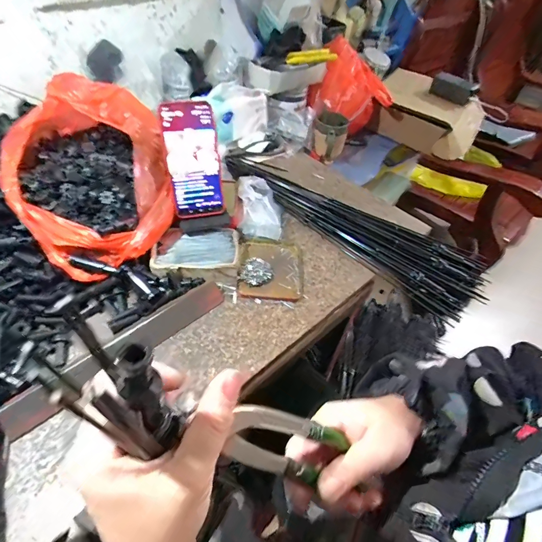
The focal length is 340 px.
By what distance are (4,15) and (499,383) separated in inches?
36.02

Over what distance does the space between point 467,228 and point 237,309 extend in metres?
1.40

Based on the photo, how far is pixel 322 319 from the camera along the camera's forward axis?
1.668ft

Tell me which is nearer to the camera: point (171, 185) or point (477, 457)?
point (477, 457)

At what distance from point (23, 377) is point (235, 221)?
0.36m

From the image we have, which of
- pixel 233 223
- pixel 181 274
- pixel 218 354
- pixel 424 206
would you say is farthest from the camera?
pixel 424 206

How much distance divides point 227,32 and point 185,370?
798 mm

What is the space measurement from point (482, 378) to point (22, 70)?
2.950ft

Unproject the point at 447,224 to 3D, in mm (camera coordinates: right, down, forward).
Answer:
(804, -210, 1549)

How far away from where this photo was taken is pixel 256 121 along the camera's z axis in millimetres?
790

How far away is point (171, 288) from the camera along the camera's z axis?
0.50 meters

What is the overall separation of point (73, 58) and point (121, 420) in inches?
29.75

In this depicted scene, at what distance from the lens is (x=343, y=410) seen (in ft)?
0.88

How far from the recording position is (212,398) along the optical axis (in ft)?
0.57

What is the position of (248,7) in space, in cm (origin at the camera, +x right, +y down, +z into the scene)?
(-5.6, -65.4, 84.6)

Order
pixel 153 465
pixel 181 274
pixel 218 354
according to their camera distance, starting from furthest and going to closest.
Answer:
pixel 181 274, pixel 218 354, pixel 153 465

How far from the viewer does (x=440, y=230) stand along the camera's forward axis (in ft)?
5.25

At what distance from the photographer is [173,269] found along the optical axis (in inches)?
19.72

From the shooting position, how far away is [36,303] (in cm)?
44.3

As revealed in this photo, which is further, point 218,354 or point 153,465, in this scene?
point 218,354

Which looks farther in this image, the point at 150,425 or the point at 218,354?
the point at 218,354

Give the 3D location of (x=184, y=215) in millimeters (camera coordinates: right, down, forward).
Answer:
(-135, -87, 532)

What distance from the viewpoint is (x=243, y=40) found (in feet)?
2.62
